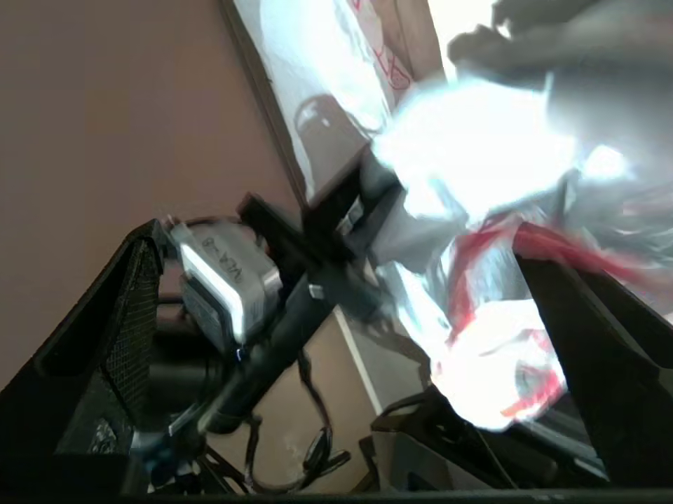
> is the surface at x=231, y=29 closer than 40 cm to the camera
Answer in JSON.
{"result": false}
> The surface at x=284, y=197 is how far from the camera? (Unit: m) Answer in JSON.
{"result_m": 0.845}
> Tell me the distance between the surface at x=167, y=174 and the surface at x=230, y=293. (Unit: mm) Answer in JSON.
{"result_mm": 570}
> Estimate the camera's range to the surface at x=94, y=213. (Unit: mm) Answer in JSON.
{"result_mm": 624}
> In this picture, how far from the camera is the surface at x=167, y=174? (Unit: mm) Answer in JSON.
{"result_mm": 688}
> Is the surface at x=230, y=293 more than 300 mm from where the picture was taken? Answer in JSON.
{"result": false}
